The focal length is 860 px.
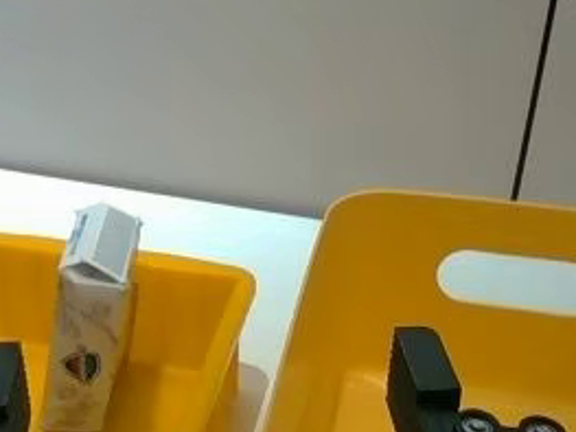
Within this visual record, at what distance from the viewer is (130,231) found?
0.428m

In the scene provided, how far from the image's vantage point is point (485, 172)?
627 millimetres

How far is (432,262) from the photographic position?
0.466 metres

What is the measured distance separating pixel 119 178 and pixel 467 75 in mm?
278

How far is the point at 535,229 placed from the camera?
0.452 meters

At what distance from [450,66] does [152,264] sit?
0.836 ft

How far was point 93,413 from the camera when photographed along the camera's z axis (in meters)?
0.428

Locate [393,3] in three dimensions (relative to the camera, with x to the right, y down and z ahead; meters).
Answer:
(0.067, -0.139, 0.580)

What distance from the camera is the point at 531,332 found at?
477mm

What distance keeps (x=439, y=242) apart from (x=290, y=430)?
5.72 inches

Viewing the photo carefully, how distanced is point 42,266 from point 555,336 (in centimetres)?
28.0

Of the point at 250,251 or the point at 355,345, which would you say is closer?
the point at 355,345

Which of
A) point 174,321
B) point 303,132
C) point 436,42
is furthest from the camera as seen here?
point 303,132

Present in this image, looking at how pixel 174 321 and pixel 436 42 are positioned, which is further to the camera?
pixel 436 42

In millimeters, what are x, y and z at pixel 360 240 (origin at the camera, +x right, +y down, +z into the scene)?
(37, 13, 461)

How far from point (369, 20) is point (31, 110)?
0.277 metres

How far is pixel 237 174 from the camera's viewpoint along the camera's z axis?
0.667m

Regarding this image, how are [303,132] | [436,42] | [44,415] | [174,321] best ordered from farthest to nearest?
[303,132]
[436,42]
[174,321]
[44,415]

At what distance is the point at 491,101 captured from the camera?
600mm

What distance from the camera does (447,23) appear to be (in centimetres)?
57.9

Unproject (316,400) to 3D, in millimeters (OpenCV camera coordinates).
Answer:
(14, 93, 439)

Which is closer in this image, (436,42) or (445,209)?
(445,209)

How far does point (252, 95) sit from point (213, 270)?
20.7 cm
